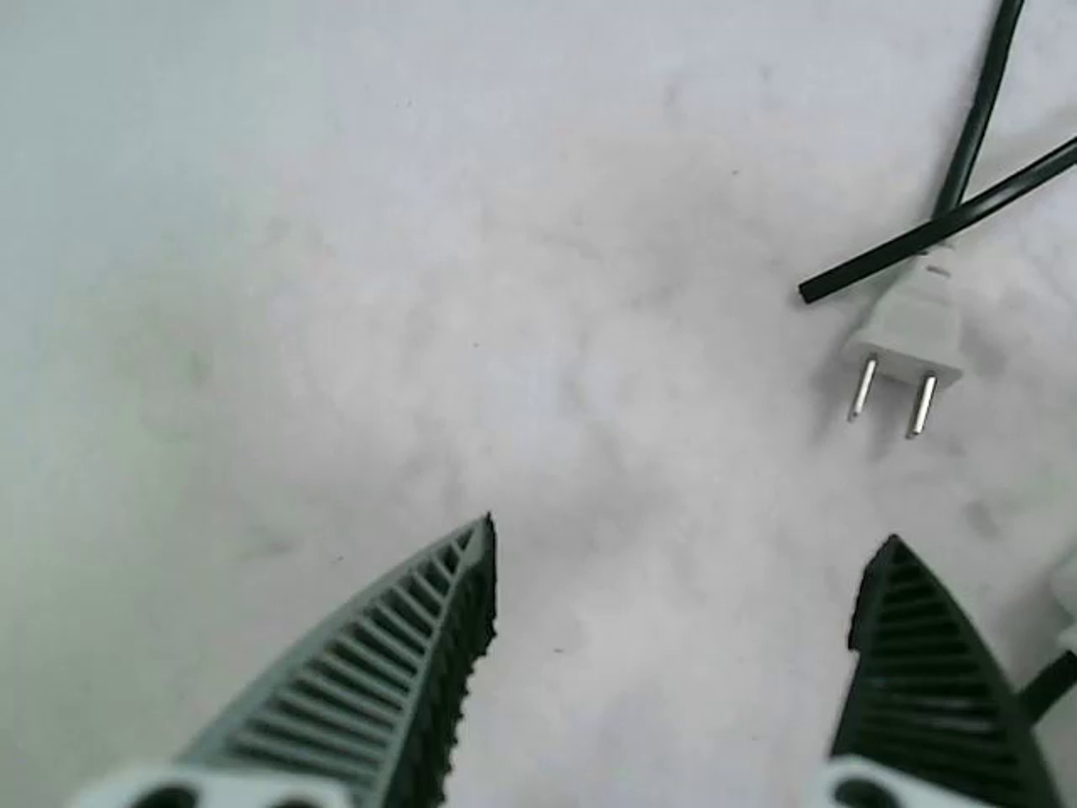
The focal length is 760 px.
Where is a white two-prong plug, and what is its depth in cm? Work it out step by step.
Pixel: (906, 340)
Edge pixels: (845, 345), (959, 340)
Apparent size = sqrt((959 - 845)^2 + (345 - 340)^2) = 114 px
Real size ≈ 2.1 cm
Depth = focal length * real size / apparent size = 760 * 2.1 / 114 = 14.0 cm
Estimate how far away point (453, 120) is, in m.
0.18
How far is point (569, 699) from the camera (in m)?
0.15
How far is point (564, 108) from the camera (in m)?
0.18
